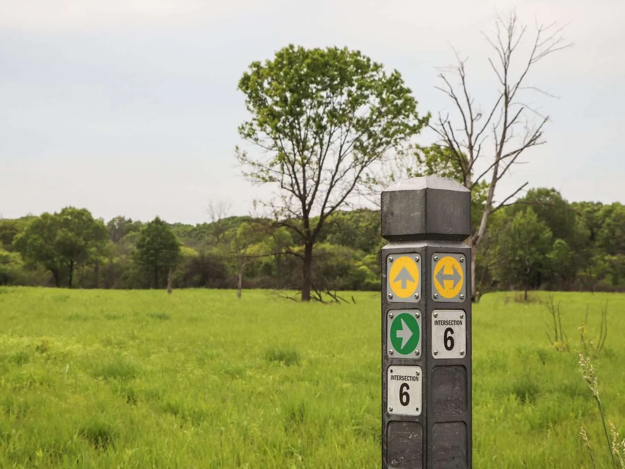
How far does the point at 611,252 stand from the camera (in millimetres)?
69049

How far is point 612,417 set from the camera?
5.37m

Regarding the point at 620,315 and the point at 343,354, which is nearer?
the point at 343,354

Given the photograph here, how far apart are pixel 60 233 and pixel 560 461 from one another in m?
61.4

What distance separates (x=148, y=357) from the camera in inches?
335

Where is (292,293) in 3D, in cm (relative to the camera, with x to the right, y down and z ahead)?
(-131, 378, 3455)

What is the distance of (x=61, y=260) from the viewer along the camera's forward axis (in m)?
58.9

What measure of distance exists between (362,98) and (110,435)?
2164cm

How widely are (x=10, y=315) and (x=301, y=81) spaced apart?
49.3 ft

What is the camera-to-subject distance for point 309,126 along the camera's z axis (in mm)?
24157

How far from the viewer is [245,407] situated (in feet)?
17.9

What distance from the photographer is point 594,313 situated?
793 inches

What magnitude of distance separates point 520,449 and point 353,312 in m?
13.6

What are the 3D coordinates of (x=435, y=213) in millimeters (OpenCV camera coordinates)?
(417, -71, 1860)

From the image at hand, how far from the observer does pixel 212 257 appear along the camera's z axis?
57.4 metres

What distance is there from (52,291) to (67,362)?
22.0 metres

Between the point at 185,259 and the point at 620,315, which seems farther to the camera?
the point at 185,259

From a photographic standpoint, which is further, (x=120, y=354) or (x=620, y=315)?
(x=620, y=315)

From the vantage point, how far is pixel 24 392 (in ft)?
18.8

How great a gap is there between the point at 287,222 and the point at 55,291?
13.5m

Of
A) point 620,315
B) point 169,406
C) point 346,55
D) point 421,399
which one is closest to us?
point 421,399

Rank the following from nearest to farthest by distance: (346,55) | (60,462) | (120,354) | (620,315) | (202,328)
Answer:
(60,462) → (120,354) → (202,328) → (620,315) → (346,55)

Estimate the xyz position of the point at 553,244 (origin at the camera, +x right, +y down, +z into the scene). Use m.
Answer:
(28.35, 1.23, 64.88)
